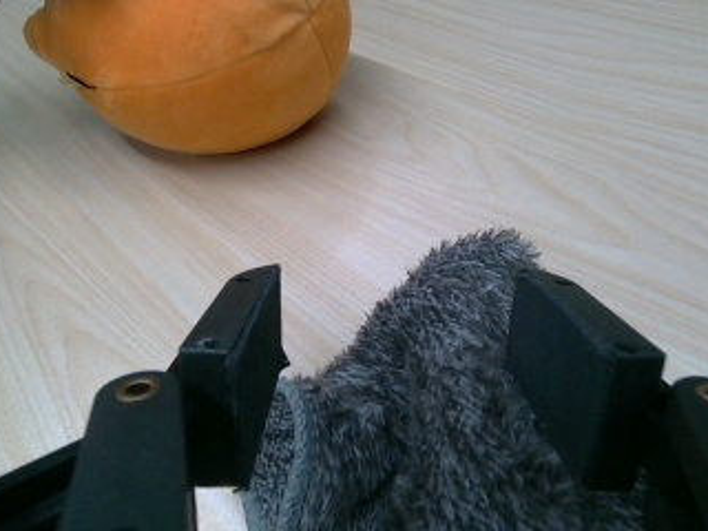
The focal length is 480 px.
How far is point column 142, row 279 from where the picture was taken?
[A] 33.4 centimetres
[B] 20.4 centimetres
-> B
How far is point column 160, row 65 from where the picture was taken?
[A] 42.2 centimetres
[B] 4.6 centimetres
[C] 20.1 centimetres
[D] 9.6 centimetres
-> C
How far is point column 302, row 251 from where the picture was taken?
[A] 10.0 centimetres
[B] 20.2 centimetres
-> B
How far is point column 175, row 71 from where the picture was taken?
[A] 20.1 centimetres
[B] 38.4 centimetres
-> A
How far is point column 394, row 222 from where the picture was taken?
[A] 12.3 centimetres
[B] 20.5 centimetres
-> B
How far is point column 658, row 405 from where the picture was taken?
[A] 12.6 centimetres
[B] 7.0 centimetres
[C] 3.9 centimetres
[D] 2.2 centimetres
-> B
